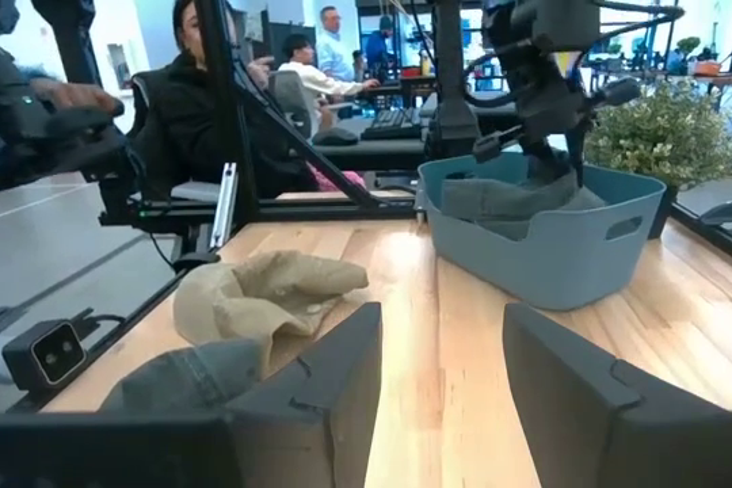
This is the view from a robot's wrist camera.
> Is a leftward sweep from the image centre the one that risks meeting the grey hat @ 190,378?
Yes.
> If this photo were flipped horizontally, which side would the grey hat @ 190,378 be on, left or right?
Right.
